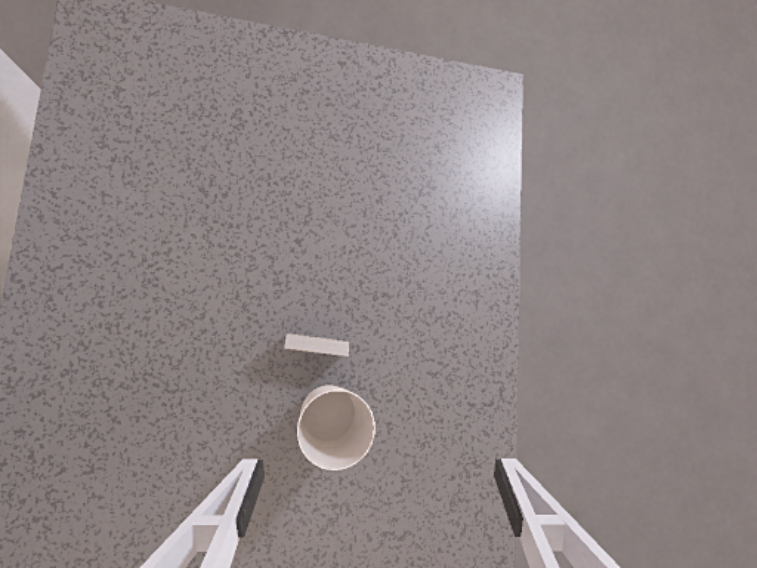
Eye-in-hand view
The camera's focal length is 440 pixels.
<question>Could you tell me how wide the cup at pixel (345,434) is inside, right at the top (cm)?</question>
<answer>~7.0cm.</answer>
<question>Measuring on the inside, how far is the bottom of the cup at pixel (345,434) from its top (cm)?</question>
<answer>~9.1cm.</answer>
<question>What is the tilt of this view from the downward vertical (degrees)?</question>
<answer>~13 deg.</answer>
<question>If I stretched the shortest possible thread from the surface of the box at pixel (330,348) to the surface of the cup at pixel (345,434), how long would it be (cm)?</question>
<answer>~3.3cm.</answer>
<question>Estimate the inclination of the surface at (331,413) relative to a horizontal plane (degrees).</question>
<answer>~0 deg.</answer>
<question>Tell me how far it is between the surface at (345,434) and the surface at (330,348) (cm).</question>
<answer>~10.4cm.</answer>
